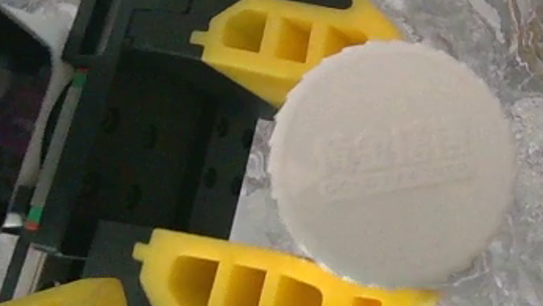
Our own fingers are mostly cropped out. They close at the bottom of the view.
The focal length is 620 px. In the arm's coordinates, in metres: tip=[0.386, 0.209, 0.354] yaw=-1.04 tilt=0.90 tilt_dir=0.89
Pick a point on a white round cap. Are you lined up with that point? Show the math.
White round cap: at (394, 160)
Where the gripper would land, going straight down: (355, 303)
Offset right in the image ≈ 0.007 m
Offset up in the image ≈ 0.022 m
Image right, in the arm's axes = (cos(yaw), sin(yaw)) = (cos(-1.04), sin(-1.04)) = (0.506, -0.862)
Image up, in the arm's axes = (-sin(yaw), cos(yaw)) = (0.862, 0.506)
Move = offset right × image right + offset up × image up = 0.007 × (0.506, -0.862) + 0.022 × (0.862, 0.506) = (0.023, 0.005) m
New position = tip + move = (0.386, 0.209) + (0.023, 0.005) = (0.409, 0.214) m
Distance to move = √(0.023² + 0.005²) = 0.024 m
Lined up (within 0.02 m)? 0.024 ≥ 0.02, so no
